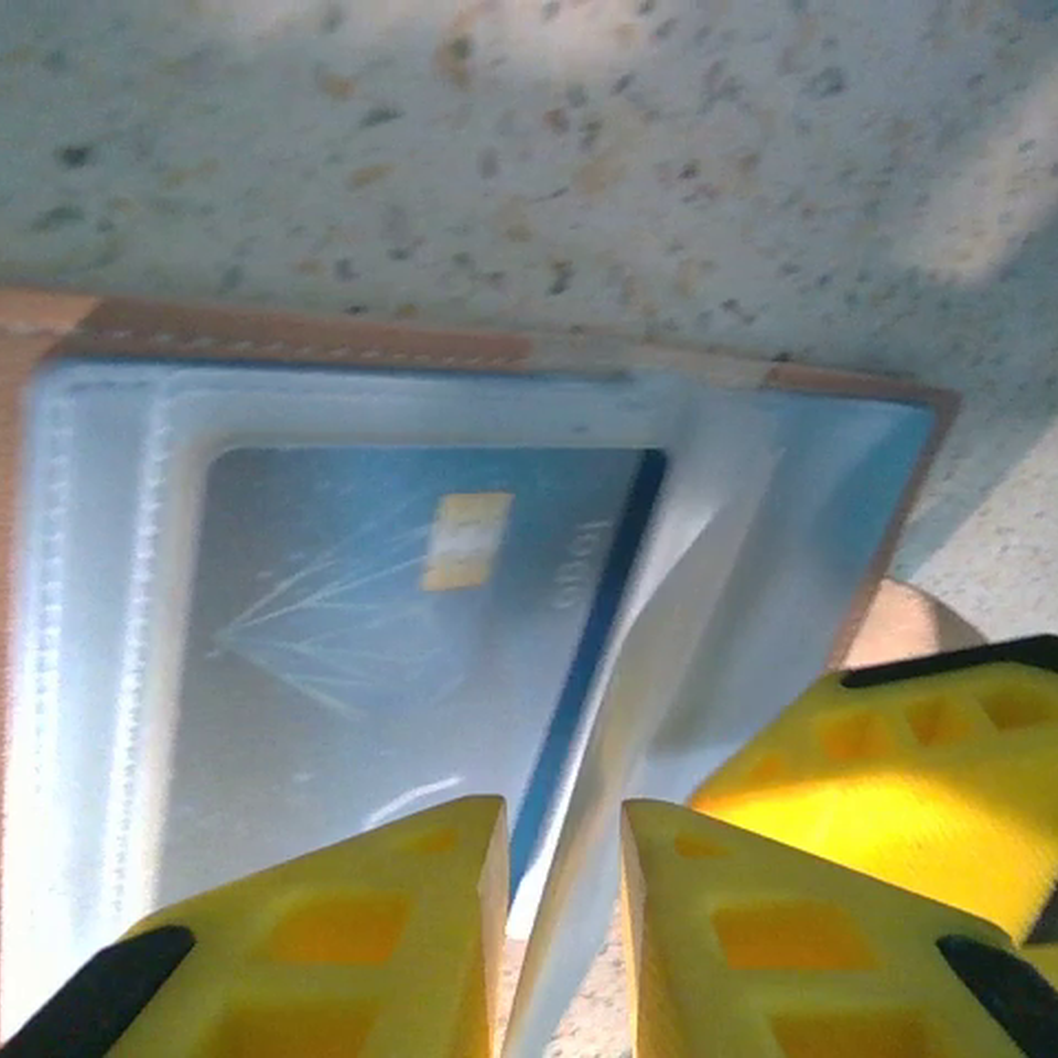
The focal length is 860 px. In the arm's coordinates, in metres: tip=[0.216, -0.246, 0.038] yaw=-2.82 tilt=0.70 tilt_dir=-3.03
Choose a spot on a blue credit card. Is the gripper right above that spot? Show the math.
Blue credit card: at (397, 640)
Spot straight below the gripper: (438, 710)
Offset right in the picture ≈ -0.004 m
Offset up in the picture ≈ 0.015 m
Picture right, in the arm's axes = (cos(yaw), sin(yaw)) = (cos(-2.82), sin(-2.82)) = (-0.949, -0.316)
Picture up, in the arm's axes = (-sin(yaw), cos(yaw)) = (0.316, -0.949)
Move = offset right · picture right + offset up · picture up = -0.004 · (-0.949, -0.316) + 0.015 · (0.316, -0.949) = (0.009, -0.013) m
Target = tip + move = (0.216, -0.246) + (0.009, -0.013) = (0.225, -0.259) m
Length of the move = √(0.009² + (-0.013)²) = 0.016 m
Lined up (within 0.02 m)? 0.016 < 0.02, so yes
